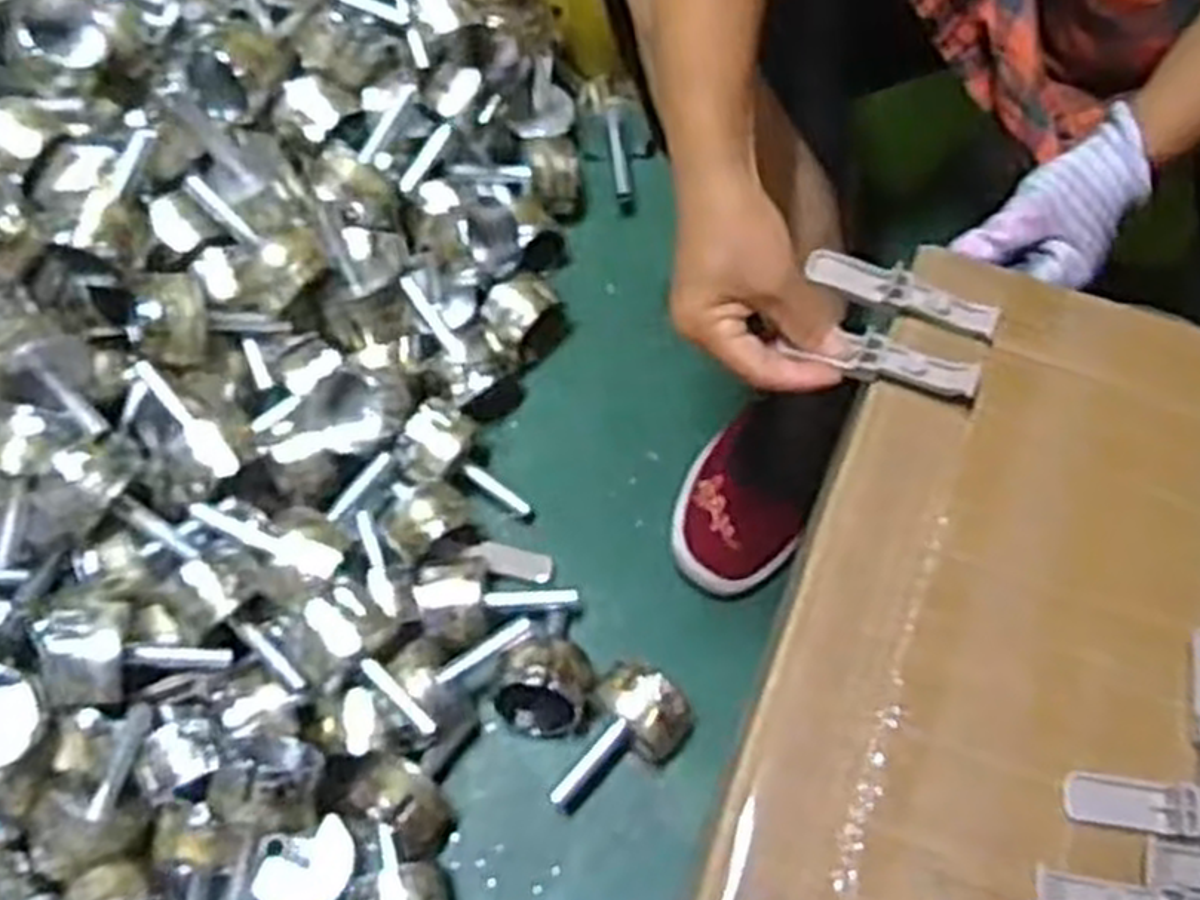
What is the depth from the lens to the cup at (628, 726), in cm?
77.7
